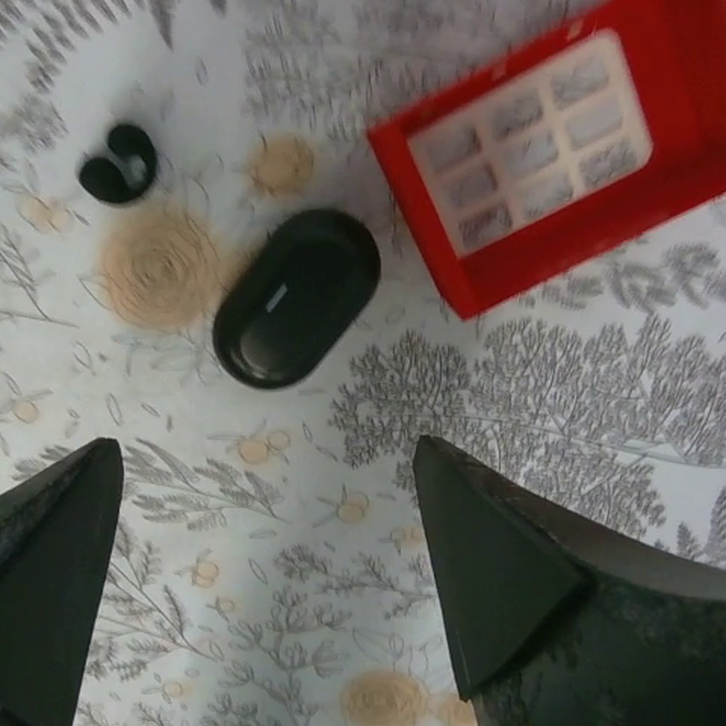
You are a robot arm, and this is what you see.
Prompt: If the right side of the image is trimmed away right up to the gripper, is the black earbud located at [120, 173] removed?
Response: No.

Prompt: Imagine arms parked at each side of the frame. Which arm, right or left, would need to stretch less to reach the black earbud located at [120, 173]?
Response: Left.

